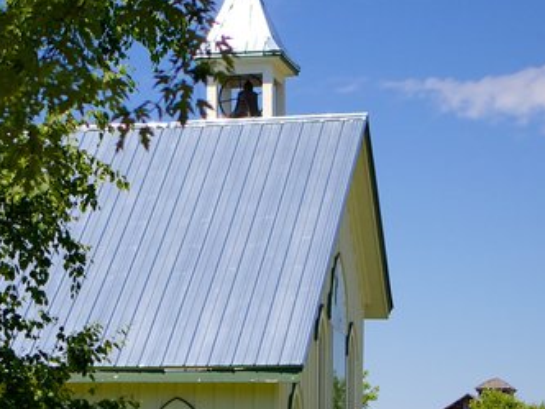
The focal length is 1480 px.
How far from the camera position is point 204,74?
28.7 ft

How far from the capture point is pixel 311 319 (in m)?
18.8

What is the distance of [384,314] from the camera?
85.7 feet

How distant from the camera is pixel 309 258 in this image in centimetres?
1977

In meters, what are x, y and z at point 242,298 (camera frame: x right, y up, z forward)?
(-0.40, -1.23, 19.39)

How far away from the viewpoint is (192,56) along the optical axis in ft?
28.7

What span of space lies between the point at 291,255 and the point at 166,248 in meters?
1.88

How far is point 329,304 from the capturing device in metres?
21.2

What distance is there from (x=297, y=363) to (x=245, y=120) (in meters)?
5.55

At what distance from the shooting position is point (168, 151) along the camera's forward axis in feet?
74.0

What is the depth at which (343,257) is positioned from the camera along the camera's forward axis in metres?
22.7

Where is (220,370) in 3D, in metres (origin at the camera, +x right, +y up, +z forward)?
(-0.65, -2.08, 18.51)

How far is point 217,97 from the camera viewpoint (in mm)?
25575

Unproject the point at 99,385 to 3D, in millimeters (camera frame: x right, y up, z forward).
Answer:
(-2092, -2179, 17766)

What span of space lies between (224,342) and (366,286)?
7075mm
